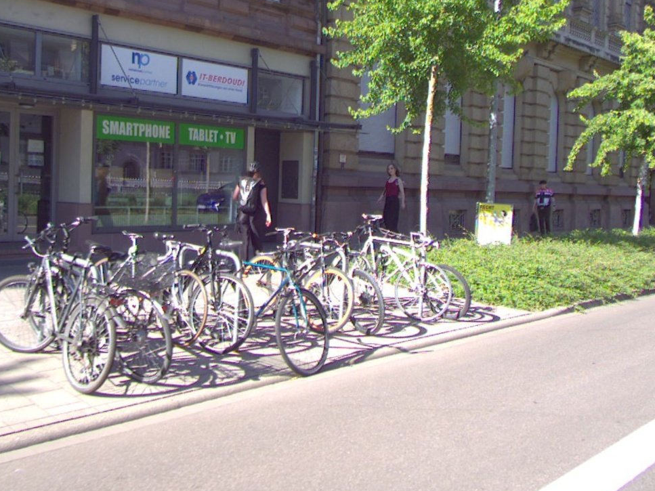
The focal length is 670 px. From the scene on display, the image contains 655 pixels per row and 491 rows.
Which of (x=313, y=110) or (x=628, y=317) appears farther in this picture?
(x=313, y=110)

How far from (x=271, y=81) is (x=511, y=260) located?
781 centimetres

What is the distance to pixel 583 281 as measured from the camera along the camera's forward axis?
34.4 feet

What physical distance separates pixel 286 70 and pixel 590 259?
7025 millimetres

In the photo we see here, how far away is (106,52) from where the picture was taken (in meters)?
11.1

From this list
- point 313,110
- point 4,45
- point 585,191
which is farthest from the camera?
point 585,191

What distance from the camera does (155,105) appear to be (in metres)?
12.0

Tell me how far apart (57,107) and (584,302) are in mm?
8934

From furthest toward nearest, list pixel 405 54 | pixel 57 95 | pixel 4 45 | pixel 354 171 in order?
pixel 354 171 → pixel 405 54 → pixel 57 95 → pixel 4 45

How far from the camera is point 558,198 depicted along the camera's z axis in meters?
25.1

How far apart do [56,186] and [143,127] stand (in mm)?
1891

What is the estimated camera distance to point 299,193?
1542 cm

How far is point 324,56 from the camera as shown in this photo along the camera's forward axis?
15480 mm

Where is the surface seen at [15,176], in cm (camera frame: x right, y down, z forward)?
(-538, -113, 1089)

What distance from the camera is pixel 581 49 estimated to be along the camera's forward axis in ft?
83.6

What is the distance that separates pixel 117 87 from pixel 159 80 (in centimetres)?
94

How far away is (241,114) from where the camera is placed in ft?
44.8

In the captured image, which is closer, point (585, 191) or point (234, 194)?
point (234, 194)

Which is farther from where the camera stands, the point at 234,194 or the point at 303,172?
the point at 303,172

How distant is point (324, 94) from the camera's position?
51.1 ft

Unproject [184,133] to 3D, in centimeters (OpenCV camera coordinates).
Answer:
(-278, -209, 1271)

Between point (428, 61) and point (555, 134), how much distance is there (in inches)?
622

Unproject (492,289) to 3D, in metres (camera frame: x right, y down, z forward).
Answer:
(2.24, 0.57, 10.01)
